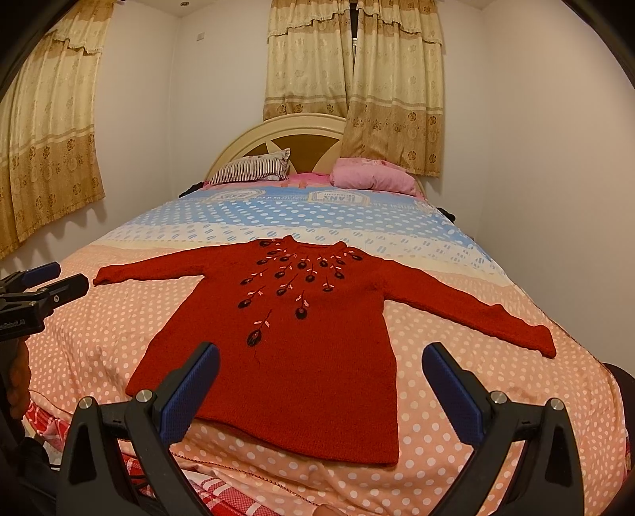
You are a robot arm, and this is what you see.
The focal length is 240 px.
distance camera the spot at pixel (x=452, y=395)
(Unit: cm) 7.6
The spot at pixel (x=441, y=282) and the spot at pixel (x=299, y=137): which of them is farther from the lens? spot at pixel (x=299, y=137)
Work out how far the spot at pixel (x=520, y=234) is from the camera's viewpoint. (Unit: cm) 127.7
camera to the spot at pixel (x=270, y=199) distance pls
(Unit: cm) 113.8
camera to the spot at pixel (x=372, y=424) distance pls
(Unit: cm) 22.8
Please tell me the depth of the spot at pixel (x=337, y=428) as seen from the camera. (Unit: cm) 22.5
